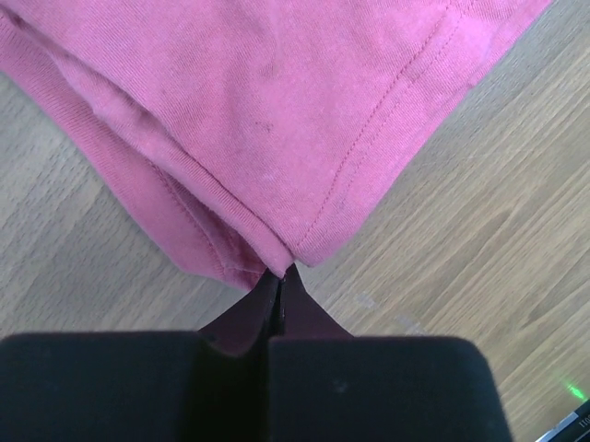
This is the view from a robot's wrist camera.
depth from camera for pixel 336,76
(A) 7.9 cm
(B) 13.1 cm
B
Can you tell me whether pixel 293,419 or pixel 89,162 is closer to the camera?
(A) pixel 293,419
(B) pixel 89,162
A
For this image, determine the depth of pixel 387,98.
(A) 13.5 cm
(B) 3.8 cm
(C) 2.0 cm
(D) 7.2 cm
A
